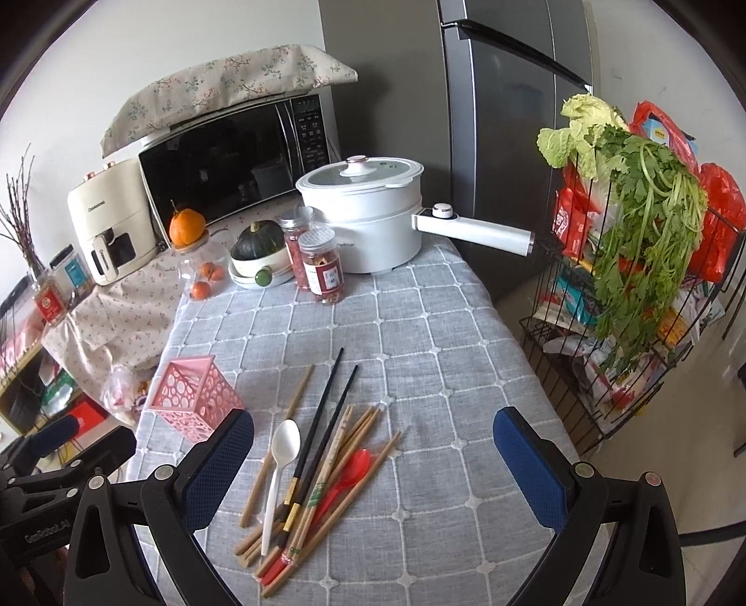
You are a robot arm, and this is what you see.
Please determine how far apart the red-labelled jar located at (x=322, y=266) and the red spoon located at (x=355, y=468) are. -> 29 centimeters
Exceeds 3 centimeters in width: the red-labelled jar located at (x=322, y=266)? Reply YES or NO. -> YES
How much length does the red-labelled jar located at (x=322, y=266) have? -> 13 centimeters
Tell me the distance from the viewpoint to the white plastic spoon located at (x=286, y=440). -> 30 centimeters
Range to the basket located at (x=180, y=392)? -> 29 centimeters
